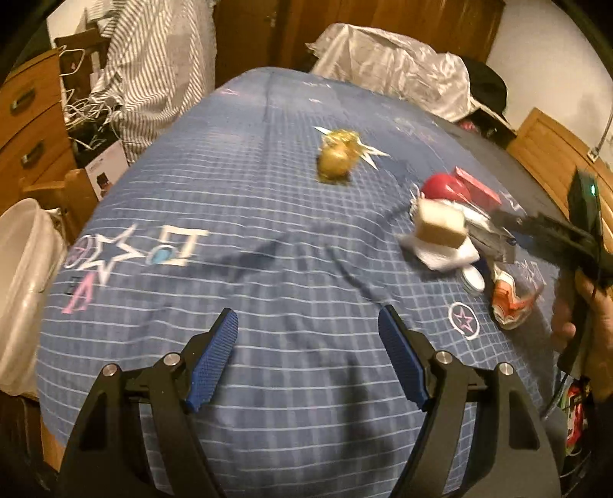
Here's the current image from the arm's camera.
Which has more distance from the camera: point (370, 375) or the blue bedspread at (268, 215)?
The blue bedspread at (268, 215)
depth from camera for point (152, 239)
0.156 meters
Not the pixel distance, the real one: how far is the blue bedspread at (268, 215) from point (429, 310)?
0.164 meters
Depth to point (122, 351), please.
0.098 meters
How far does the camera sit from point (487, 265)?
0.230 meters
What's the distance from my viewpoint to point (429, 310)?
0.177 meters
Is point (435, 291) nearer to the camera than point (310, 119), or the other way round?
Point (435, 291)
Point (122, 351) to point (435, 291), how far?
0.245 meters
